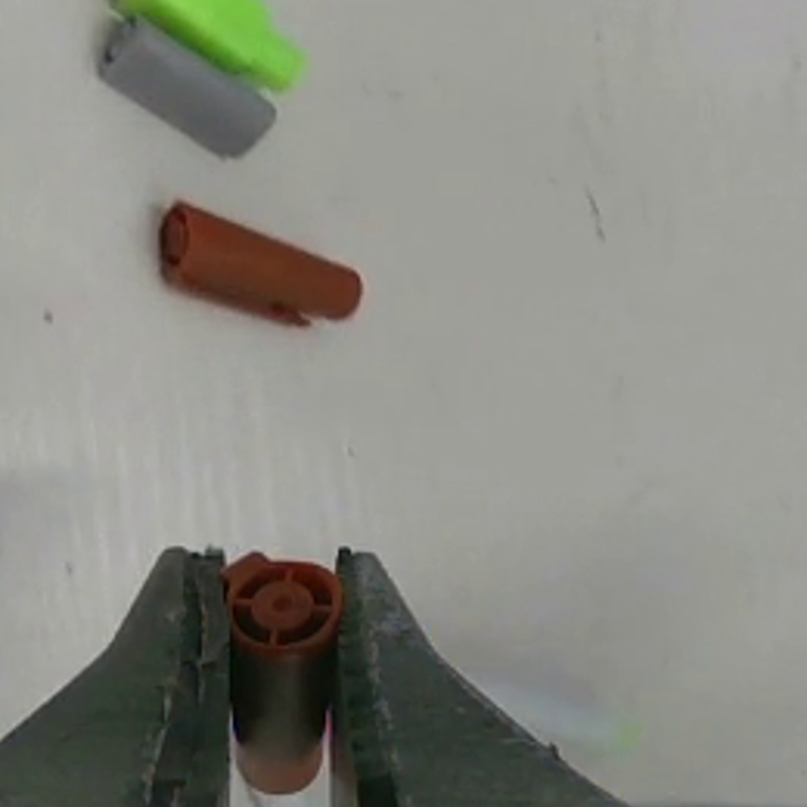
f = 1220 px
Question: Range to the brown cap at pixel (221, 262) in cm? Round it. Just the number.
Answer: 21

